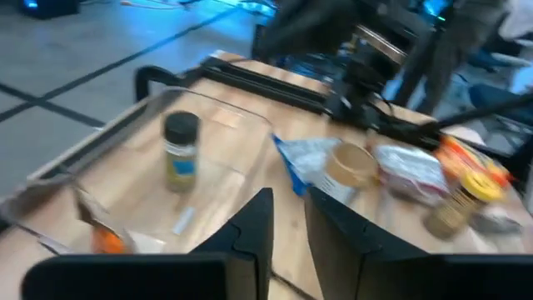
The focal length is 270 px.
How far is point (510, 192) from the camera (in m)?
0.54
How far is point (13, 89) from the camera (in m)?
1.81
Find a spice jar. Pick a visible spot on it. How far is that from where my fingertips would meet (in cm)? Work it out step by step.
Where the fingertips would meet: pixel (293, 199), depth ≈ 11.0 cm
Spice jar: pixel (181, 121), depth ≈ 32.7 cm
Ahead = object depth - fingertip depth = 32.7 - 11.0 = 21.7 cm
Right of the fingertips ≈ -11.5 cm
Down from the fingertips ≈ -5.7 cm
Total distance = √(ahead² + right² + down²) = √(21.7² + (-11.5)² + (-5.7)²) = 25.2 cm
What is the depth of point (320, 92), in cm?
69.5
